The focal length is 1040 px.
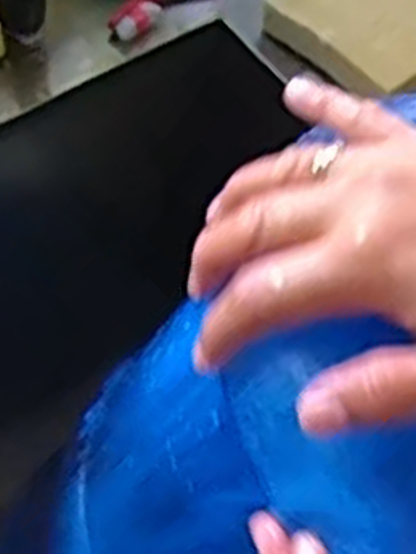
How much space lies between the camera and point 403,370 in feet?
0.968

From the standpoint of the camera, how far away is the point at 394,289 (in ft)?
0.986

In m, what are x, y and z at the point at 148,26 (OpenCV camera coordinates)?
(-0.035, -0.148, 0.637)

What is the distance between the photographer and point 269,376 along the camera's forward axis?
1.093 ft

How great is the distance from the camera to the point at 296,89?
0.384 meters

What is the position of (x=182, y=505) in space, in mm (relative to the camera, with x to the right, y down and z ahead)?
(-10, 87, 389)

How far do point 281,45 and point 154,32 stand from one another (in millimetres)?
77

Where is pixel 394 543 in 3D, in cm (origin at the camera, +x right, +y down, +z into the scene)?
(5.7, 8.2, 31.4)

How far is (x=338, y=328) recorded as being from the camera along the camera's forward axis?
0.321m

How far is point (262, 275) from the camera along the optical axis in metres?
0.323

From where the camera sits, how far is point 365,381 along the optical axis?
0.299 m

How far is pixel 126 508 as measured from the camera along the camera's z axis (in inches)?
16.84

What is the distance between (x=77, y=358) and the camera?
2.616ft
